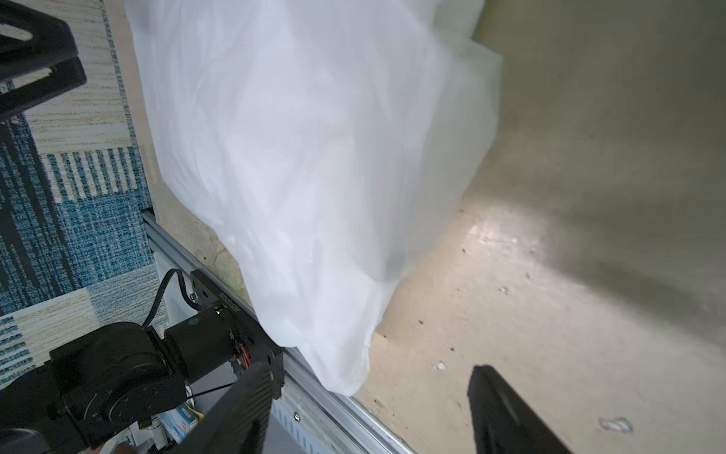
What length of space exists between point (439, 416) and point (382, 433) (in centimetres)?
6.8

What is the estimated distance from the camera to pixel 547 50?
0.101 metres

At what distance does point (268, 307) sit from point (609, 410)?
173 millimetres

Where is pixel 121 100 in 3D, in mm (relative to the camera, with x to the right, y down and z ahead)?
(-387, -190, 485)

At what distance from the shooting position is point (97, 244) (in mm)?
525

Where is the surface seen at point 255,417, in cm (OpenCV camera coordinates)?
(-3.0, 4.9, 8.7)

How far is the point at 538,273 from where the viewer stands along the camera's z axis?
0.126 meters

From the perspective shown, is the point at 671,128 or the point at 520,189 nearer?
the point at 671,128

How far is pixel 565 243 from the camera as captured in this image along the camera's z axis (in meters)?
0.116

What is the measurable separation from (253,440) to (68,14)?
59.8cm

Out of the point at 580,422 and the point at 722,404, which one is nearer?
the point at 722,404

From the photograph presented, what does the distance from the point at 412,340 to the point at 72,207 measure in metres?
0.581

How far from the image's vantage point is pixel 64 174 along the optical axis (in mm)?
467

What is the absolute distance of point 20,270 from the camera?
0.467 metres

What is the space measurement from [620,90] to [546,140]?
0.080ft

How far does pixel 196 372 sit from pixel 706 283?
0.388 meters

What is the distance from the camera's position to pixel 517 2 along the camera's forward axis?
0.103 meters

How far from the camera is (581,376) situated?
0.415 feet

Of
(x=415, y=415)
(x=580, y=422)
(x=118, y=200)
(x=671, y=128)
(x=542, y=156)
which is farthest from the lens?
(x=118, y=200)

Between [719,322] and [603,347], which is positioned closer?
[719,322]

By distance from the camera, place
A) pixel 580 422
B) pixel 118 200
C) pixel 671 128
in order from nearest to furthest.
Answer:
pixel 671 128, pixel 580 422, pixel 118 200

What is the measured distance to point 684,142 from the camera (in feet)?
0.283

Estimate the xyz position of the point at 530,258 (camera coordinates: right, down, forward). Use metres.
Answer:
(0.071, 0.012, 0.126)
